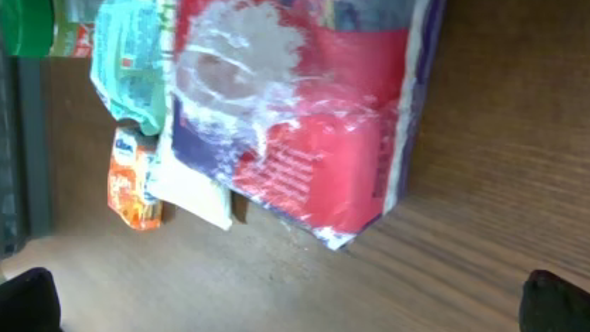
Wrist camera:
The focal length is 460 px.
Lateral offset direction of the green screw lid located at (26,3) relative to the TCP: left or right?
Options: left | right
left

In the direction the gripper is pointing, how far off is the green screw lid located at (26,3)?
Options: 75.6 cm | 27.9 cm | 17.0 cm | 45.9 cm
27.9 cm

